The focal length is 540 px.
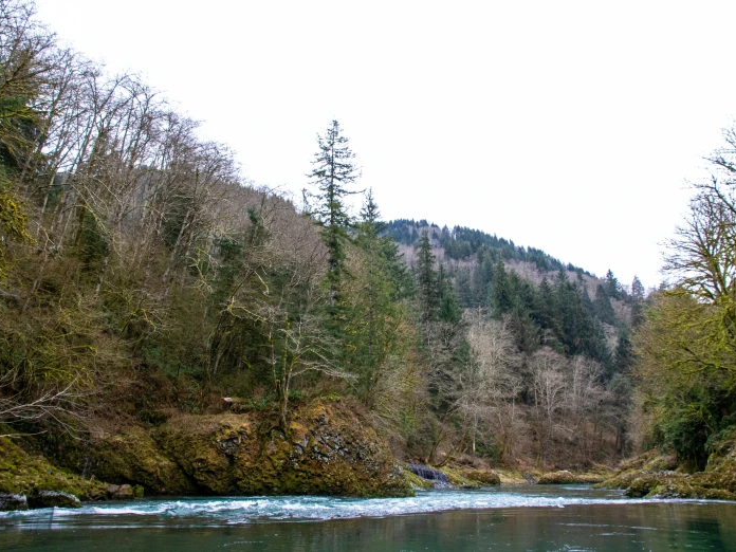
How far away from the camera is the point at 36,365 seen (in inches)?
700

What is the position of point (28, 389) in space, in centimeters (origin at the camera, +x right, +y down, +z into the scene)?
(-1151, 385, 1803)

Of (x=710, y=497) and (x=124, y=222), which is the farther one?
(x=124, y=222)

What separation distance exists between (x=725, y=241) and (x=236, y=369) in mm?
23122

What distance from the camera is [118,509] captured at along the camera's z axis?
1531 cm

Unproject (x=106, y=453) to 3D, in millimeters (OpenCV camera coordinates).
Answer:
(-9977, 6749, 20352)

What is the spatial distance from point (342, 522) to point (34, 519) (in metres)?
7.11

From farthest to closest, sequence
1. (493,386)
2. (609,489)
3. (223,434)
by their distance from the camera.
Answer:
(493,386), (609,489), (223,434)

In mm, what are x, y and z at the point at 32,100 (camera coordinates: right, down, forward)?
(-7144, -3722, 11339)

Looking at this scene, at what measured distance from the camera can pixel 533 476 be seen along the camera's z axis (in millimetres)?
53502

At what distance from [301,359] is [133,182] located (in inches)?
468

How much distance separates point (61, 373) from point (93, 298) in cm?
448

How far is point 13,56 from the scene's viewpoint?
12555 mm

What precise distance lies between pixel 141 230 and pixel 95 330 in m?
8.49

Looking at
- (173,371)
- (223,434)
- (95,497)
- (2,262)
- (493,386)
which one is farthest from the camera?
(493,386)

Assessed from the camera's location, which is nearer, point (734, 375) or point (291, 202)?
point (734, 375)

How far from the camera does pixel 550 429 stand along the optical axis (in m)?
61.7

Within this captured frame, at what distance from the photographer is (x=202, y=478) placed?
2156 cm

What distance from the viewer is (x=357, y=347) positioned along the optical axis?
29979 mm

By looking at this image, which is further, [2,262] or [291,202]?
[291,202]

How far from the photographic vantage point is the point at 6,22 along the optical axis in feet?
37.3

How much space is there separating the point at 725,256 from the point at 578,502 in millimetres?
11295

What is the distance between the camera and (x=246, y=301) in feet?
92.1
